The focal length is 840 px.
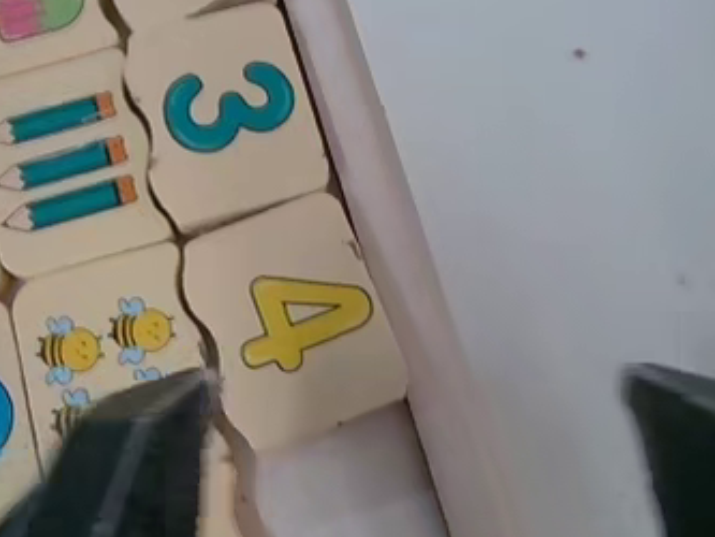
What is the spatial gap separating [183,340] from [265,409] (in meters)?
0.017

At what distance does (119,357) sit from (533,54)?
0.278 ft

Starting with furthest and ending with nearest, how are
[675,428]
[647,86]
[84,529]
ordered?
[647,86], [675,428], [84,529]

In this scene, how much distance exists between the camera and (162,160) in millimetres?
136

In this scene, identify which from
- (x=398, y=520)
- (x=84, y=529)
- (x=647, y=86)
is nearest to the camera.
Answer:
(x=84, y=529)

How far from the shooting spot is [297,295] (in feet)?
0.429

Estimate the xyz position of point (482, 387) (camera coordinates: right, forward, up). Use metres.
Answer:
(0.019, 0.130, -0.019)

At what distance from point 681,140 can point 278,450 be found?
8.3 centimetres

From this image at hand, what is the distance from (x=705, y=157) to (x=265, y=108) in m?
0.072

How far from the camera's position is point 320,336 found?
129 mm

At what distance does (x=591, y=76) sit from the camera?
14.5cm

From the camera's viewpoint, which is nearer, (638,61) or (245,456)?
(245,456)

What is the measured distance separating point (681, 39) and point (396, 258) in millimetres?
63

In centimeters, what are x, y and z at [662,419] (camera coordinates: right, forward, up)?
(3.5, 9.7, -1.8)

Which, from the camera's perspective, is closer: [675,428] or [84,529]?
[84,529]

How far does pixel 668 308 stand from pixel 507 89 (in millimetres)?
45

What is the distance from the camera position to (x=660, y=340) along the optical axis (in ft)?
0.433

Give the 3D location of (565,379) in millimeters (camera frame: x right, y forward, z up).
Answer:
(32, 130, -17)

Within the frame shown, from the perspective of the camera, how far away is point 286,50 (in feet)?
0.467

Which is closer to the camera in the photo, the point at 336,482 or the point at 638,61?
the point at 336,482

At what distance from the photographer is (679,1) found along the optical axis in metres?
0.149

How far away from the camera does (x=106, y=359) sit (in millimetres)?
128

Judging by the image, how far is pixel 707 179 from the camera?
0.459ft
